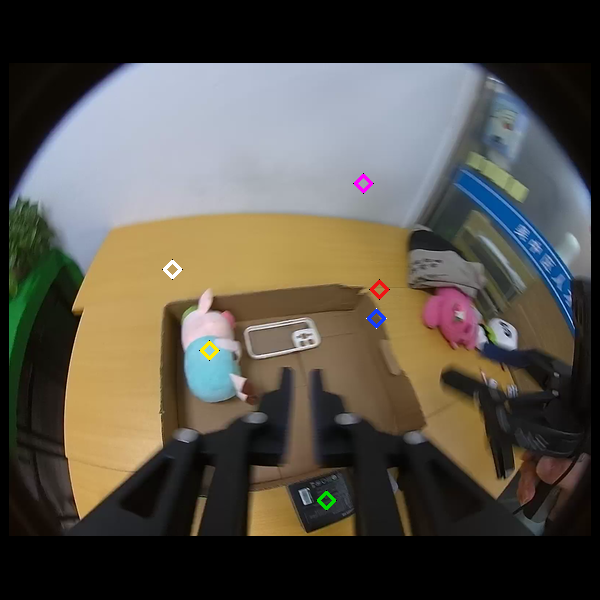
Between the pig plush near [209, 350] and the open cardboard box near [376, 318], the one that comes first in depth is the pig plush.
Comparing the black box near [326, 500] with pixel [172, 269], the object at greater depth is pixel [172, 269].
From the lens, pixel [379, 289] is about 0.650 metres away.
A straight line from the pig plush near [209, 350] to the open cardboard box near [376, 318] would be 0.351 metres long.
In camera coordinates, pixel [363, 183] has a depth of 0.749 metres.
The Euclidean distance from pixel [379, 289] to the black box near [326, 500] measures 0.570 metres.
